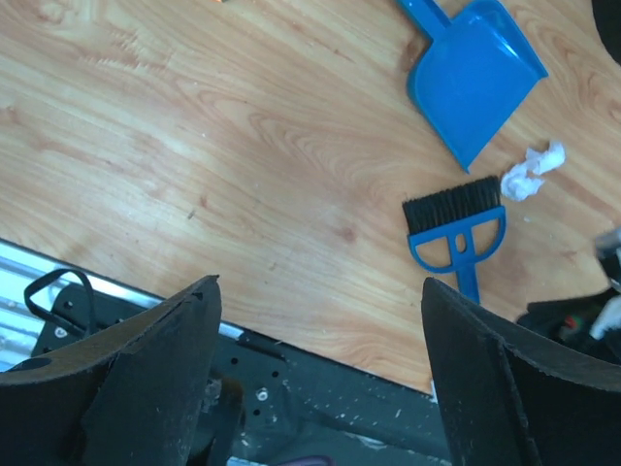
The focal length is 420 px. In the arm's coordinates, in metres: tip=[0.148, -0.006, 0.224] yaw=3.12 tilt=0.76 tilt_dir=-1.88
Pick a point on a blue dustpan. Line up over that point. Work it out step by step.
Blue dustpan: pixel (477, 72)
Where the gripper would land: (254, 214)
Offset right in the image ≈ 0.208 m
Offset up in the image ≈ 0.131 m
Image right, in the arm's axes = (cos(yaw), sin(yaw)) = (cos(3.12), sin(3.12)) = (-1.000, 0.022)
Image up, in the arm's axes = (-sin(yaw), cos(yaw)) = (-0.022, -1.000)
Move = offset right * image right + offset up * image up = 0.208 * (-1.000, 0.022) + 0.131 * (-0.022, -1.000) = (-0.211, -0.126) m
Target = tip + move = (0.148, -0.006) + (-0.211, -0.126) = (-0.063, -0.132) m
Length of the move = sqrt((-0.211)^2 + (-0.126)^2) = 0.246 m
Lined up before the move (within 0.02 m)? 0.246 >= 0.02, so no
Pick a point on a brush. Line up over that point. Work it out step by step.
Brush: pixel (443, 216)
Where the gripper would land: (254, 214)
Offset right in the image ≈ 0.183 m
Offset up in the image ≈ -0.004 m
Image right, in the arm's axes = (cos(yaw), sin(yaw)) = (cos(3.12), sin(3.12)) = (-1.000, 0.022)
Image up, in the arm's axes = (-sin(yaw), cos(yaw)) = (-0.022, -1.000)
Move = offset right * image right + offset up * image up = 0.183 * (-1.000, 0.022) + (-0.004) * (-0.022, -1.000) = (-0.183, 0.008) m
Target = tip + move = (0.148, -0.006) + (-0.183, 0.008) = (-0.035, 0.002) m
Length of the move = sqrt((-0.183)^2 + 0.008^2) = 0.183 m
Lined up before the move (within 0.02 m)? 0.183 >= 0.02, so no
